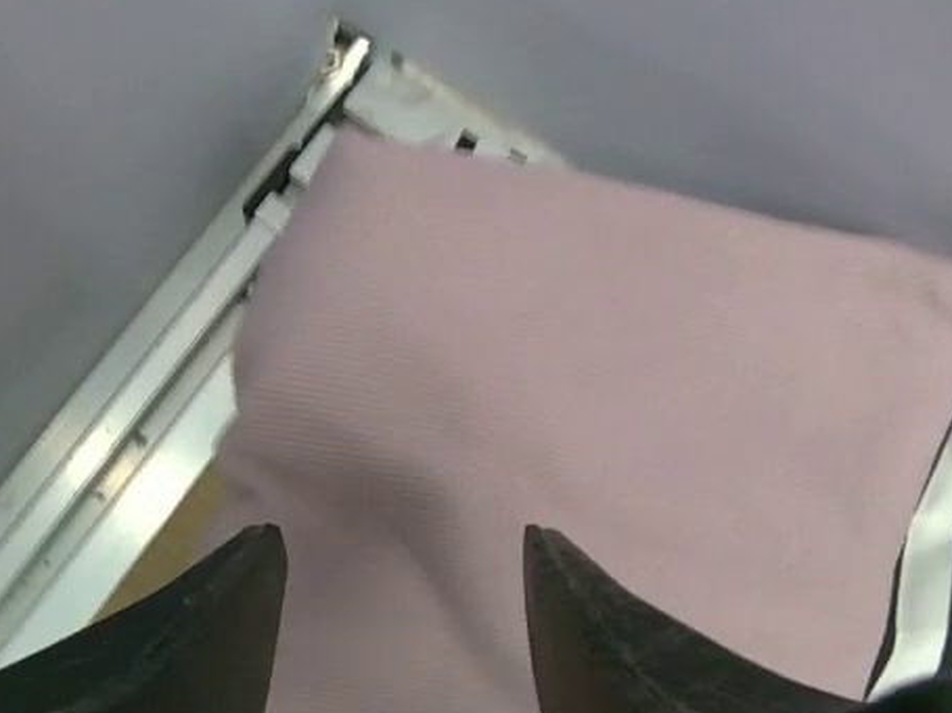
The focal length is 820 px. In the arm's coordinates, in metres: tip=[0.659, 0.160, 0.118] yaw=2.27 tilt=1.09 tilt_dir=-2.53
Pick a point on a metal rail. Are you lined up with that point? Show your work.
Metal rail: at (114, 465)
Where the gripper would land if lowered vertically: (373, 564)
Error right in the image ≈ -0.073 m
Error up in the image ≈ 0.031 m
Image right, in the arm's axes = (cos(yaw), sin(yaw)) = (cos(2.27), sin(2.27)) = (-0.644, 0.765)
Image up, in the arm's axes = (-sin(yaw), cos(yaw)) = (-0.765, -0.644)
Move = error right × image right + error up × image up = -0.073 × (-0.644, 0.765) + 0.031 × (-0.765, -0.644) = (0.023, -0.076) m
Target = tip + move = (0.659, 0.160) + (0.023, -0.076) = (0.682, 0.084) m
Length of the move = √(0.023² + (-0.076)²) = 0.079 m
Lined up (within 0.02 m)? 0.079 ≥ 0.02, so no
